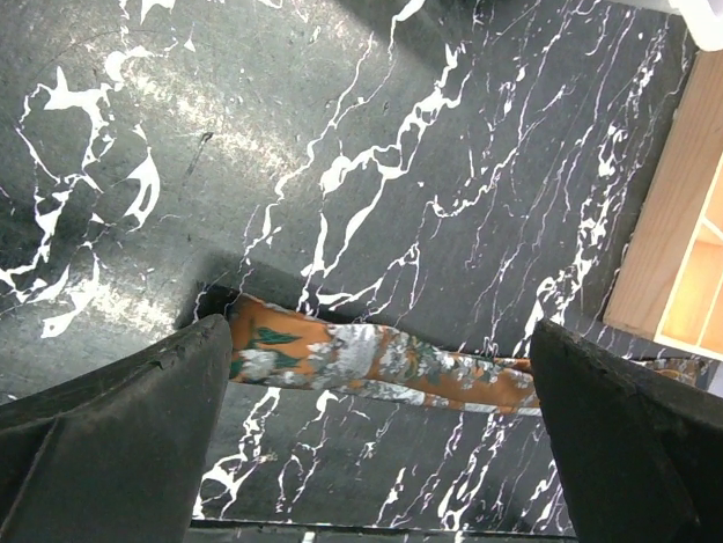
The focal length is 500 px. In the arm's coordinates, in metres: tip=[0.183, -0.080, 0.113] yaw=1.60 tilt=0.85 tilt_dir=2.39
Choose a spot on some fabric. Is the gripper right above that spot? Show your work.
Fabric: at (366, 360)
Spot straight below the gripper: (238, 252)
Gap right in the picture ≈ 0.055 m
Gap up in the picture ≈ -0.065 m
Picture right, in the arm's axes = (cos(yaw), sin(yaw)) = (cos(1.60), sin(1.60)) = (-0.029, 1.000)
Picture up, in the arm's axes = (-sin(yaw), cos(yaw)) = (-1.000, -0.029)
Move = gap right · picture right + gap up · picture up = 0.055 · (-0.029, 1.000) + (-0.065) · (-1.000, -0.029) = (0.063, 0.057) m
Goal = tip + move = (0.183, -0.080) + (0.063, 0.057) = (0.246, -0.023) m
Length of the move = √(0.063² + 0.057²) = 0.085 m
Lined up (within 0.02 m)? 0.085 ≥ 0.02, so no
